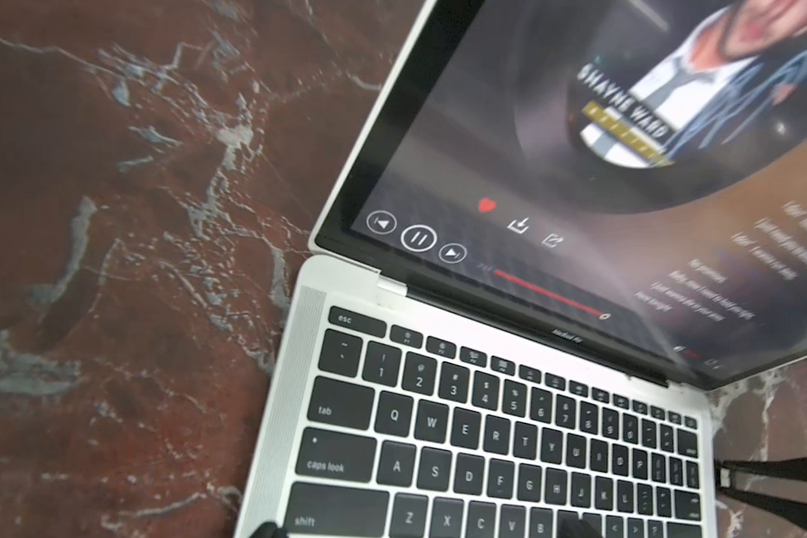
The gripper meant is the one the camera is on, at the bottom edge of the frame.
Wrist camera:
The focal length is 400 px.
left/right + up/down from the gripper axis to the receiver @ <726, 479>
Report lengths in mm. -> right by 224 / down by 151
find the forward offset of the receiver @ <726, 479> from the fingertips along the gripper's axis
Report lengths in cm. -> 14.9
